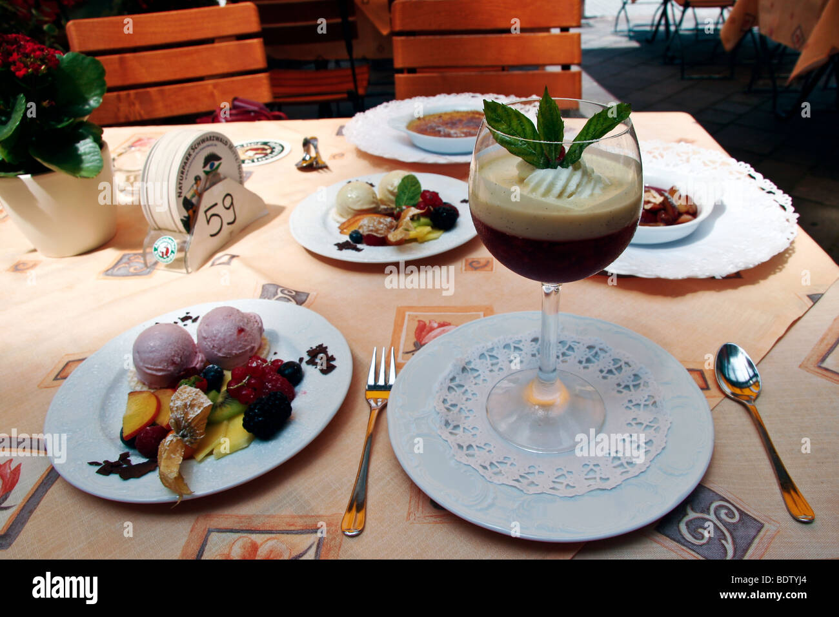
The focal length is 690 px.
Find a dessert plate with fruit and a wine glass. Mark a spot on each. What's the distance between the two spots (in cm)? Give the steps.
Dessert plate with fruit: at (200, 401), depth ≈ 41.0 cm
Wine glass: at (554, 257), depth ≈ 39.8 cm
Offset across the image ≈ 22.6 cm
Depth offset = 41.0 - 39.8 = 1.2 cm
Total distance = sqrt(offset across the image^2 + depth offset^2) = sqrt(22.6^2 + 1.2^2) = 22.6 cm
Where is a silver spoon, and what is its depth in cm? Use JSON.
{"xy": [746, 393], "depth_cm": 43.0}
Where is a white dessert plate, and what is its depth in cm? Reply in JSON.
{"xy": [548, 508], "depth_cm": 36.4}
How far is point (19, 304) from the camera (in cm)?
59.2
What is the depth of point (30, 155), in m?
0.591
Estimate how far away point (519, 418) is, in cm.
42.7
